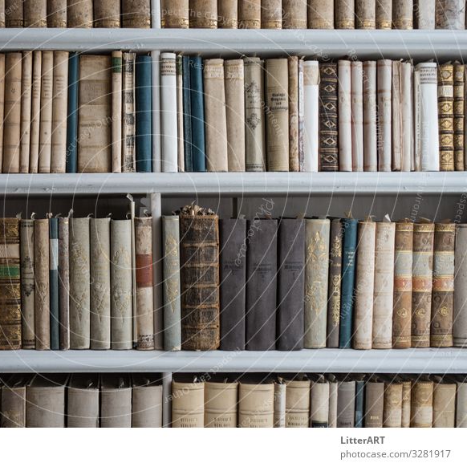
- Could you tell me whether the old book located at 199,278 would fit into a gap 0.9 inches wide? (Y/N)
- N.
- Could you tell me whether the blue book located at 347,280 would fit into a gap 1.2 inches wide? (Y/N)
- Y.
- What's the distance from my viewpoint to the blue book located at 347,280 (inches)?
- Approx. 48.2 inches.
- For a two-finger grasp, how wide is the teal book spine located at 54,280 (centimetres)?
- Approx. 1.3 centimetres.
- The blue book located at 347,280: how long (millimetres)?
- Approx. 180 millimetres.
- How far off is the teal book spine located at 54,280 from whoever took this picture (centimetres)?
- Approx. 121.0 centimetres.
